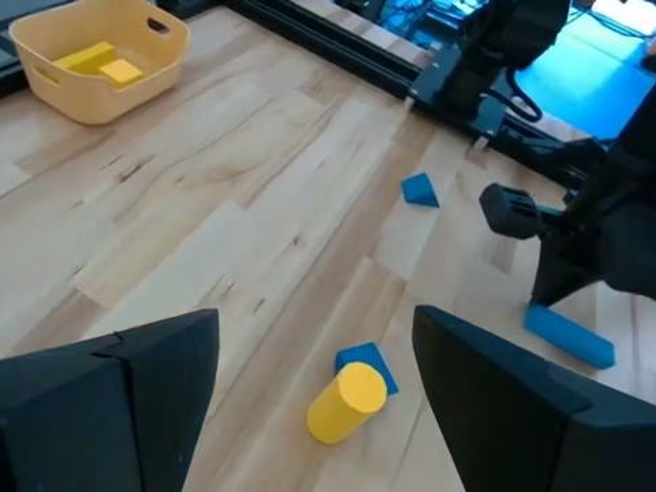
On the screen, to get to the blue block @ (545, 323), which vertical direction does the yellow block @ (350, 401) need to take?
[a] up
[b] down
[a]
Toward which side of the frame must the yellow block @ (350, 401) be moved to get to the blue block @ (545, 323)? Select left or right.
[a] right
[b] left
[a]
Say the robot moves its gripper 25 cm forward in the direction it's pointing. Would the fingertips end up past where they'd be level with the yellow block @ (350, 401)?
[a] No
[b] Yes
[b]
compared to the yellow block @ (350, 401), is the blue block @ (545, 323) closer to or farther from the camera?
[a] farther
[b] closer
[a]
